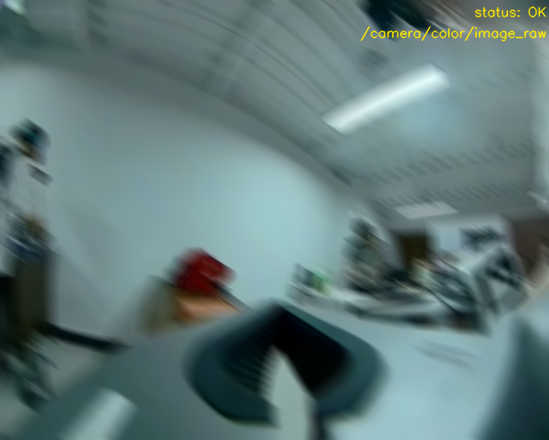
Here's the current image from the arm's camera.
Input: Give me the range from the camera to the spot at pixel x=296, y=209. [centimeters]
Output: About 211 cm from the camera.
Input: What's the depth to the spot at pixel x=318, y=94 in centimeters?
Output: Maybe 155 cm.
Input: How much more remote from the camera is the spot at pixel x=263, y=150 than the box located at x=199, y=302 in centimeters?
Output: Just about 122 cm.
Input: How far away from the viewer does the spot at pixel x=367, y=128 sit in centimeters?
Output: Around 177 cm.
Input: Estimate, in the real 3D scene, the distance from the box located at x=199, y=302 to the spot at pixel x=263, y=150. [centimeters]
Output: I'd say 176 cm.
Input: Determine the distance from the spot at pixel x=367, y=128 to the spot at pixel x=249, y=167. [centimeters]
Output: I'd say 161 cm.
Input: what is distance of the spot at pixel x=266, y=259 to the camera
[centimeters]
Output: Its depth is about 174 cm.
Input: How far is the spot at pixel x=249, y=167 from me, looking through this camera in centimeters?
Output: The camera is 173 cm from the spot at pixel x=249, y=167.
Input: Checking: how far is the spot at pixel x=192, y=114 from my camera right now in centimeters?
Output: 137 cm or so.
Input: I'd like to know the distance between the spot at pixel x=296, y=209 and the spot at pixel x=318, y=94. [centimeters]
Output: Somewhere around 144 cm.
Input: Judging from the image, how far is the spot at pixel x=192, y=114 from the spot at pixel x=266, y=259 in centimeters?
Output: Roughly 175 cm in a straight line.
